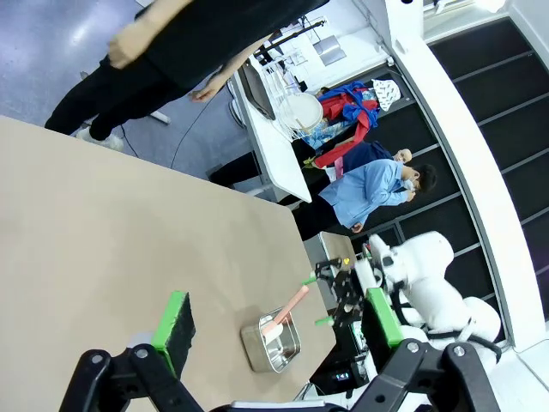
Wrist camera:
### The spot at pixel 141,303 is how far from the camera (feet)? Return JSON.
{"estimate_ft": 1.4}

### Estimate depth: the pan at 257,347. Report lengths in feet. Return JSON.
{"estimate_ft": 1.9}

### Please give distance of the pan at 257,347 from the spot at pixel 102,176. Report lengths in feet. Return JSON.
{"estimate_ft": 1.4}

